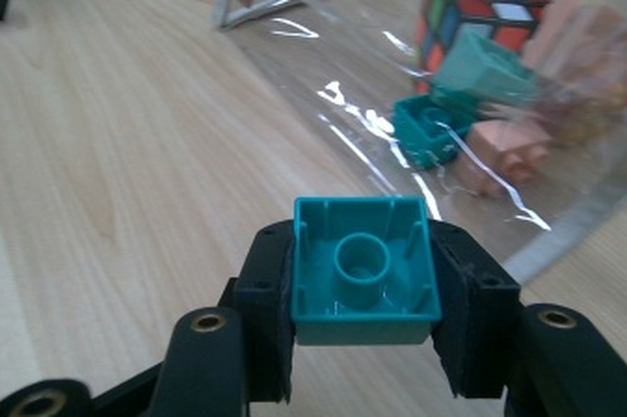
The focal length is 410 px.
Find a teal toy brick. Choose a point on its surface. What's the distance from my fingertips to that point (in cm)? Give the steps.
Where the fingertips would meet: pixel (357, 247), depth ≈ 11.2 cm
Teal toy brick: pixel (365, 287), depth ≈ 8.2 cm
Ahead = object depth − fingertip depth = 8.2 − 11.2 = -3.0 cm
Right of the fingertips ≈ -0.1 cm
Down from the fingertips ≈ 0.6 cm
Distance = √(ahead² + right² + down²) = √((-3.0)² + (-0.1)² + 0.6²) = 3.1 cm
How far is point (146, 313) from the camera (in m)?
0.159
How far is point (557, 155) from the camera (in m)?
0.219
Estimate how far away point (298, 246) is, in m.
0.090
